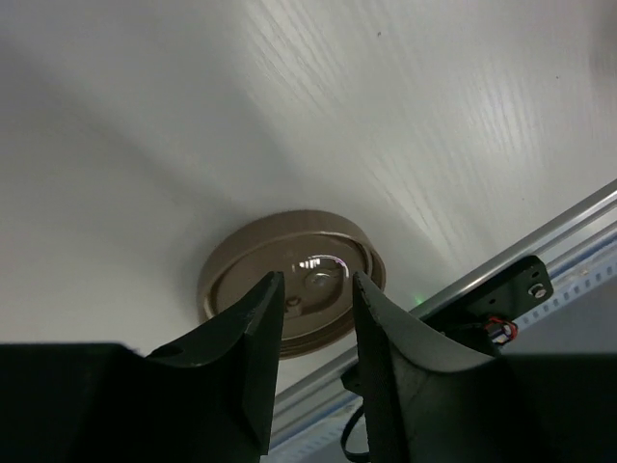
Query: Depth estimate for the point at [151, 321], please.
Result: 23.1 centimeters from the camera.
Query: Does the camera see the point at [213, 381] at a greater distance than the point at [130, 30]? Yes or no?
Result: no
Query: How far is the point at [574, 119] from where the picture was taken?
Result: Roughly 22.1 centimeters.
